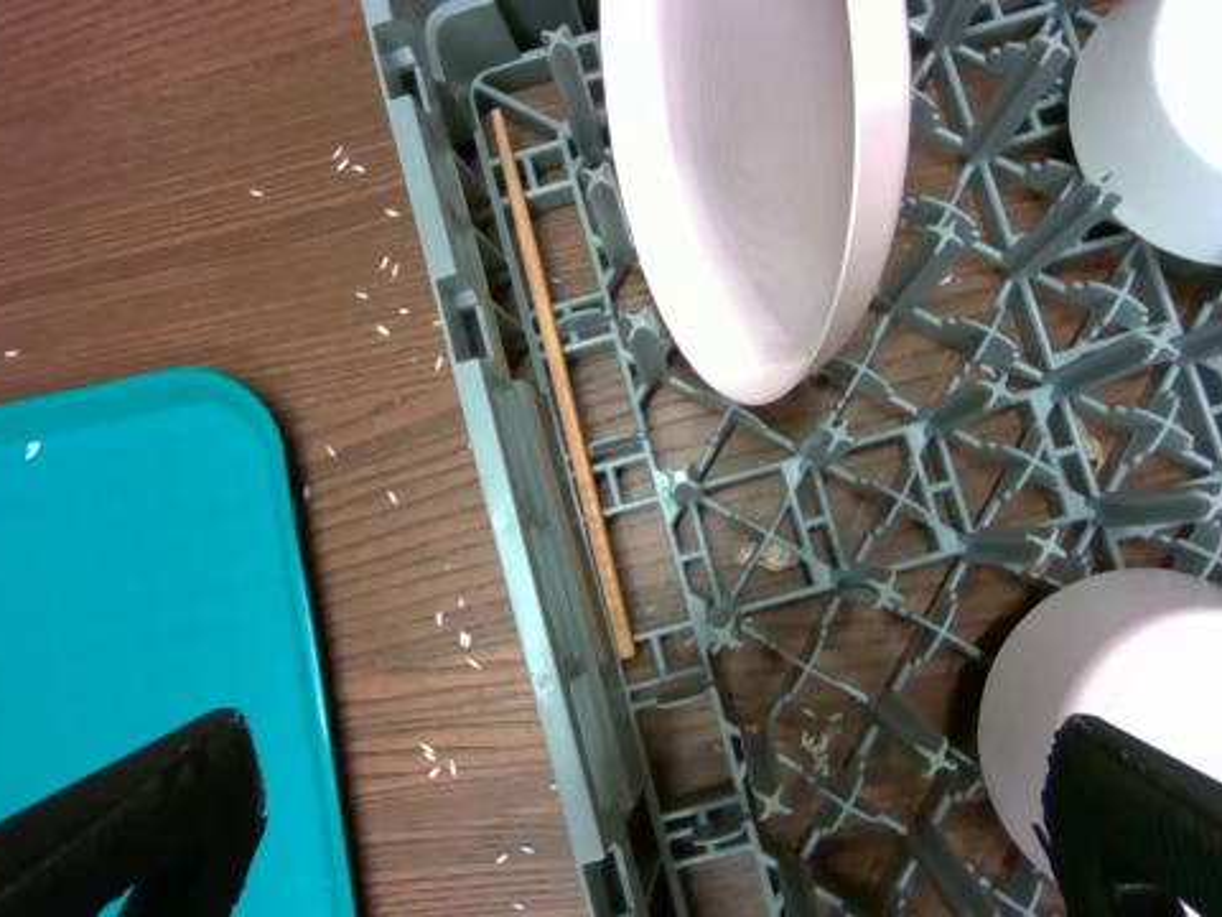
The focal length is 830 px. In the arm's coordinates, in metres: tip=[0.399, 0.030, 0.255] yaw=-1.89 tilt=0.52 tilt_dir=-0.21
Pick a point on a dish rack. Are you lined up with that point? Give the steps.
Dish rack: pixel (1095, 406)
Going straight down, the gripper lands at: (690, 596)
Gap right in the image ≈ 0.162 m
Gap up in the image ≈ 0.077 m
Image right, in the arm's axes = (cos(yaw), sin(yaw)) = (cos(-1.89), sin(-1.89)) = (-0.314, -0.949)
Image up, in the arm's axes = (-sin(yaw), cos(yaw)) = (0.949, -0.314)
Move = gap right × image right + gap up × image up = 0.162 × (-0.314, -0.949) + 0.077 × (0.949, -0.314) = (0.022, -0.178) m
Target = tip + move = (0.399, 0.030) + (0.022, -0.178) = (0.421, -0.148) m
Length of the move = √(0.022² + (-0.178)²) = 0.179 m
Lined up (within 0.02 m)? 0.179 ≥ 0.02, so no
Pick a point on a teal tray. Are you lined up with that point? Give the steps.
Teal tray: pixel (77, 607)
Going straight down, the gripper lands at: (690, 596)
Gap right in the image ≈ -0.279 m
Gap up in the image ≈ -0.010 m
Image right, in the arm's axes = (cos(yaw), sin(yaw)) = (cos(-1.89), sin(-1.89)) = (-0.314, -0.949)
Image up, in the arm's axes = (-sin(yaw), cos(yaw)) = (0.949, -0.314)
Move = gap right × image right + gap up × image up = -0.279 × (-0.314, -0.949) + (-0.010) × (0.949, -0.314) = (0.078, 0.268) m
Target = tip + move = (0.399, 0.030) + (0.078, 0.268) = (0.477, 0.298) m
Length of the move = √(0.078² + 0.268²) = 0.279 m
Lined up (within 0.02 m)? 0.279 ≥ 0.02, so no
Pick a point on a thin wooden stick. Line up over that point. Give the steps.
Thin wooden stick: pixel (507, 154)
Going straight down, the gripper lands at: (690, 596)
Gap right in the image ≈ -0.079 m
Gap up in the image ≈ 0.188 m
Image right, in the arm's axes = (cos(yaw), sin(yaw)) = (cos(-1.89), sin(-1.89)) = (-0.314, -0.949)
Image up, in the arm's axes = (-sin(yaw), cos(yaw)) = (0.949, -0.314)
Move = gap right × image right + gap up × image up = -0.079 × (-0.314, -0.949) + 0.188 × (0.949, -0.314) = (0.203, 0.016) m
Target = tip + move = (0.399, 0.030) + (0.203, 0.016) = (0.602, 0.046) m
Length of the move = √(0.203² + 0.016²) = 0.204 m
Lined up already (within 0.02 m)? 0.204 ≥ 0.02, so no
